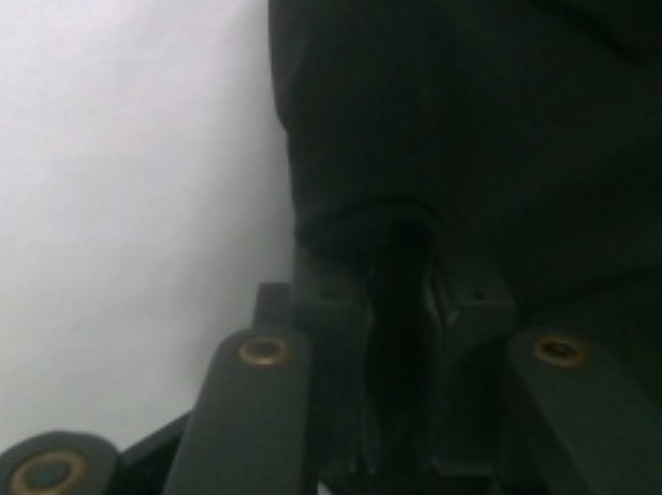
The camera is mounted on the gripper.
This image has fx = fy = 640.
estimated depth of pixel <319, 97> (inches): 3.5
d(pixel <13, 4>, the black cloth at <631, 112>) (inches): 4.1
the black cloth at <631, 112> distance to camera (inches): 4.2
